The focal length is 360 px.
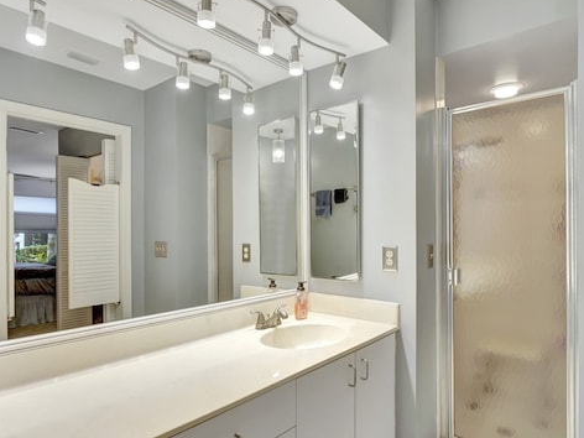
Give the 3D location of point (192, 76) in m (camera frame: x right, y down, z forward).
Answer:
(-0.44, -0.63, 1.65)

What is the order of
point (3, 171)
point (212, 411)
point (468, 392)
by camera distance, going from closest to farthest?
point (212, 411) → point (3, 171) → point (468, 392)

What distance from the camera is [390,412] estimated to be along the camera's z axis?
164 cm

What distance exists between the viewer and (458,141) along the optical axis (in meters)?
1.97

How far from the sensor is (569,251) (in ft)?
5.23

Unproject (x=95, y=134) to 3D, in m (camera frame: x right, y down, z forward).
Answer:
(-0.68, -0.29, 1.30)

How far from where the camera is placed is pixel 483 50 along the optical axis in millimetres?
1840

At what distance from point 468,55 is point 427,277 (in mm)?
1218

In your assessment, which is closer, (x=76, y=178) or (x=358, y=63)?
(x=76, y=178)

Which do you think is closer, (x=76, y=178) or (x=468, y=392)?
(x=76, y=178)

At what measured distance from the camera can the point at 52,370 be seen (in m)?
1.14

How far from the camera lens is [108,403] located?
3.10 ft

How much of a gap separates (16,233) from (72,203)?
0.17 meters

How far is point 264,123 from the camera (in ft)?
6.61

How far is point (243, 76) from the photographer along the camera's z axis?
1.86m

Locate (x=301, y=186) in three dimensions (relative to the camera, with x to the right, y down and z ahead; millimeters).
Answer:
(61, -188, 2089)

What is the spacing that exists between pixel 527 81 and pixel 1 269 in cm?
287

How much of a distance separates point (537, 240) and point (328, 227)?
1.06 m

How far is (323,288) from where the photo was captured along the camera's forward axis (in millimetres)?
1998

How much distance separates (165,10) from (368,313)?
5.28 feet

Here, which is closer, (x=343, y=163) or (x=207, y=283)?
(x=207, y=283)

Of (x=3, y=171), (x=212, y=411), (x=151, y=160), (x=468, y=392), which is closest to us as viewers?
(x=212, y=411)

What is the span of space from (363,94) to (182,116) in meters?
0.93
